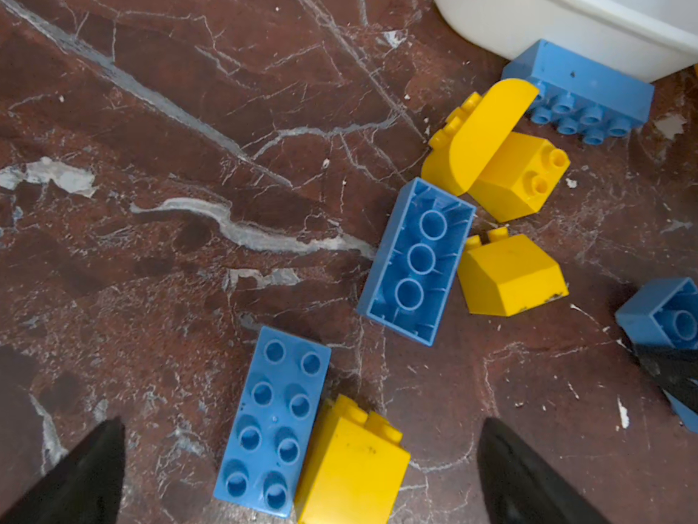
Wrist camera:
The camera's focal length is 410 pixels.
Sweeping across the image from its right edge, which of the blue lego near (x=287, y=367) or the blue brick near (x=417, y=261) would the gripper draw level with first?
Answer: The blue brick
Trimming the image upward from its lower edge, which of the blue lego near (x=287, y=367) or the blue brick near (x=417, y=261) is the first to be trimmed off?
Answer: The blue lego
The arm must reach the blue brick near (x=417, y=261), starting from the blue lego near (x=287, y=367); which direction across the image is that, right or left?
Answer: Right
